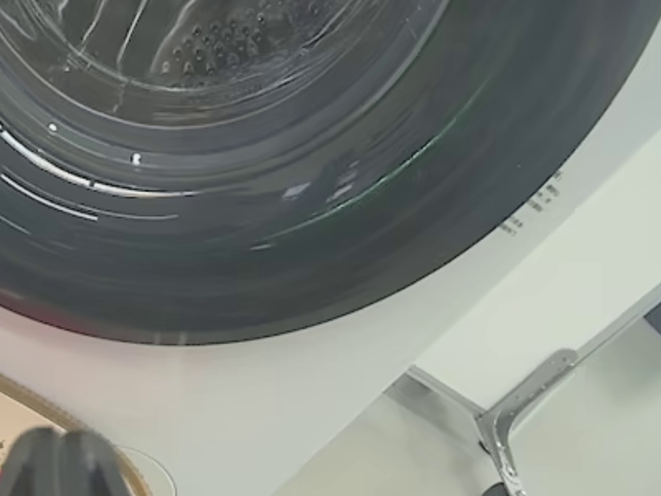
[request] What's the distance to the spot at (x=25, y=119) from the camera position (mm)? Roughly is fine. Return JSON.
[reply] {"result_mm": 452}
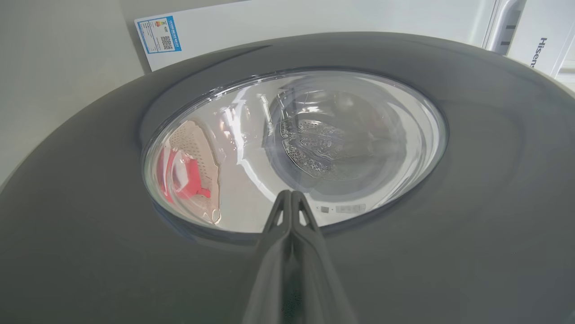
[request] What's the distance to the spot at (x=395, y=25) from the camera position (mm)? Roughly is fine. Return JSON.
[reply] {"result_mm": 349}
